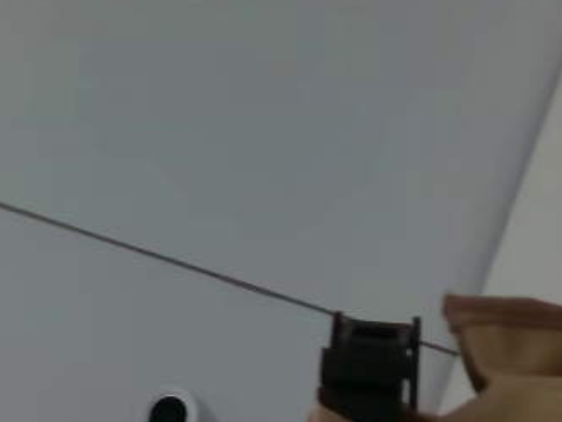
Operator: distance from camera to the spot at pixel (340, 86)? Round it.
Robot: 33 inches.
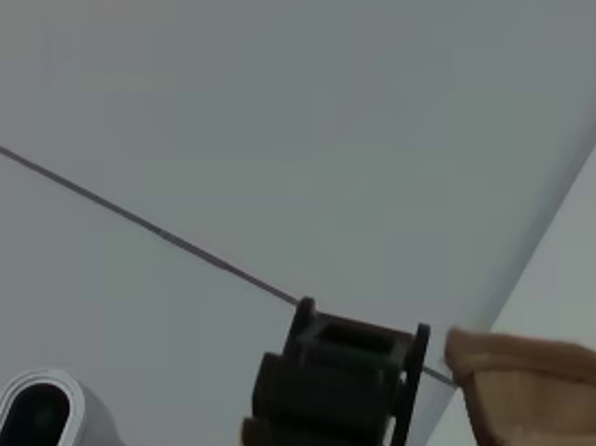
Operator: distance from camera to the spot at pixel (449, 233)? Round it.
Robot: 32 inches.
